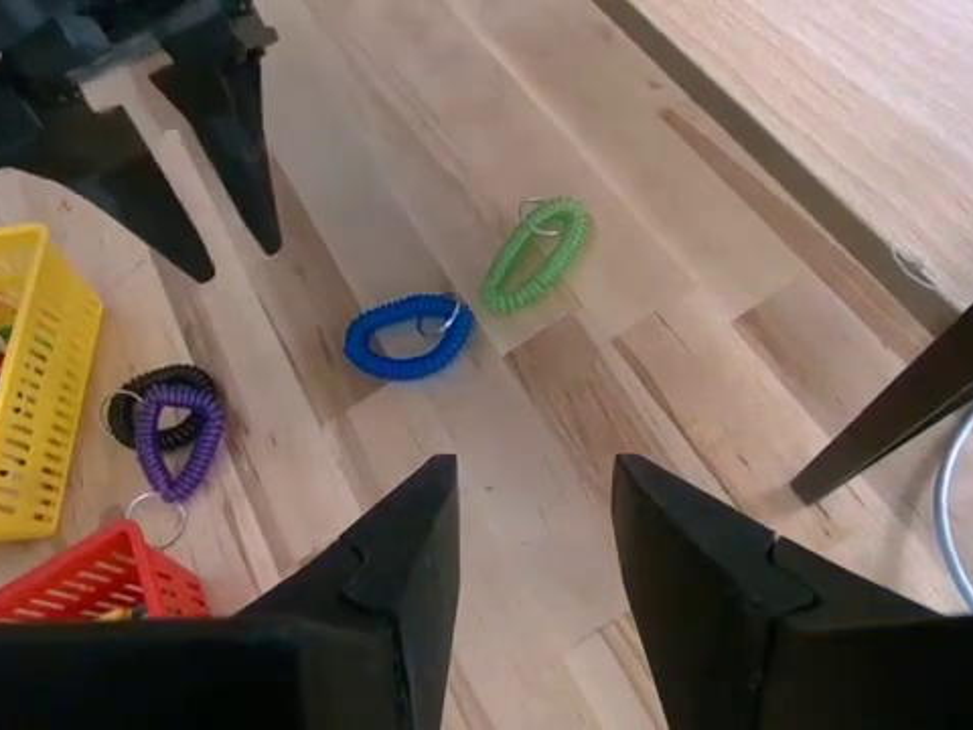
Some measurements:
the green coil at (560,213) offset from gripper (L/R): 1 inch right
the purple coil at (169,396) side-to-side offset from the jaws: 6 inches left
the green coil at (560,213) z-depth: 12 inches
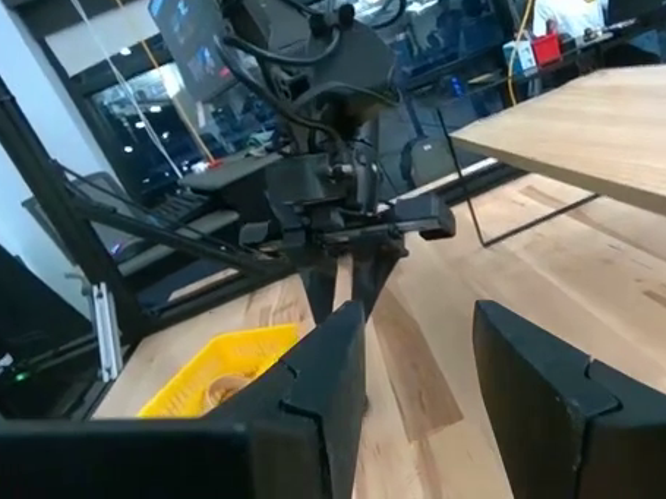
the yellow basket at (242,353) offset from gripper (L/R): 6 inches left
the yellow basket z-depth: 19 inches
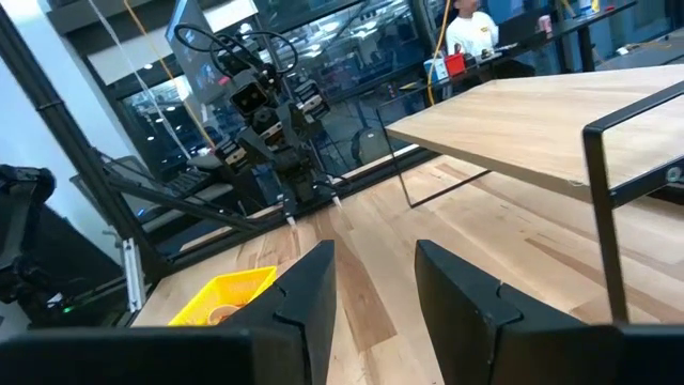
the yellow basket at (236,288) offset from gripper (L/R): 7 inches left
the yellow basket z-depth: 19 inches
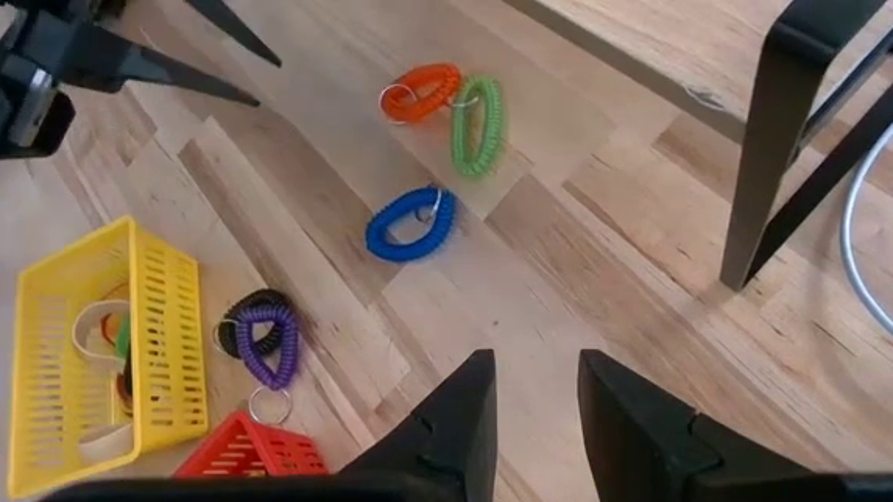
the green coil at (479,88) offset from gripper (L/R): 1 inch left
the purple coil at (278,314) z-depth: 12 inches
